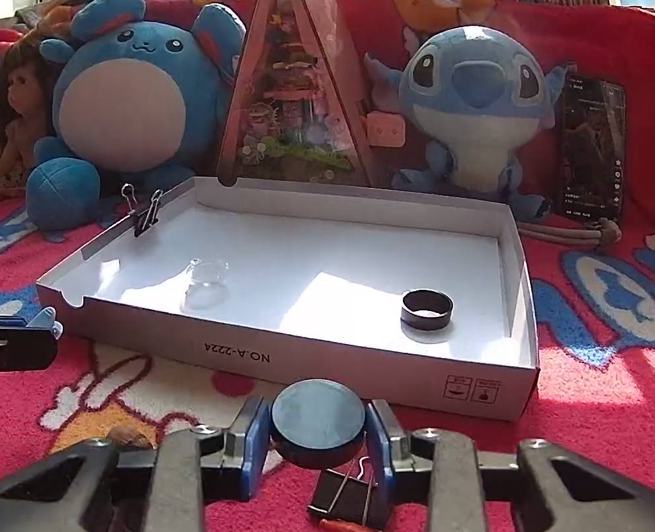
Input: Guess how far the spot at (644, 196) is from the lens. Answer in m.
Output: 0.464
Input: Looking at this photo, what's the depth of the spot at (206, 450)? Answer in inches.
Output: 3.7
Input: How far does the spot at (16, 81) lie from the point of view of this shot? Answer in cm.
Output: 49.7
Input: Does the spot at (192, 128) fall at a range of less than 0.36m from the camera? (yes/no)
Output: No
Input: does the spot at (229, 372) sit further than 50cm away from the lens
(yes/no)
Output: No
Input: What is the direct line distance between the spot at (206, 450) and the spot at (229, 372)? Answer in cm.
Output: 17.1
